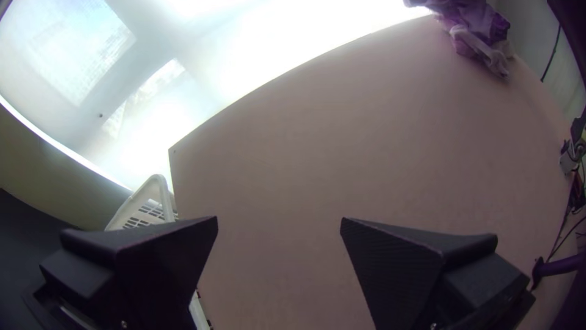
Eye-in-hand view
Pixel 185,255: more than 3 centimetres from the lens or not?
Yes

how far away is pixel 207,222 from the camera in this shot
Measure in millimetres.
About 94 millimetres

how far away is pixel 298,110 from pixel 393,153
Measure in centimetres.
About 21.5 centimetres

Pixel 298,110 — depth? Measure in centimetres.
About 43.6 centimetres

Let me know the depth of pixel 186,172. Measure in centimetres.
About 47.1 centimetres

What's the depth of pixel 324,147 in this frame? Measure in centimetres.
About 37.9 centimetres

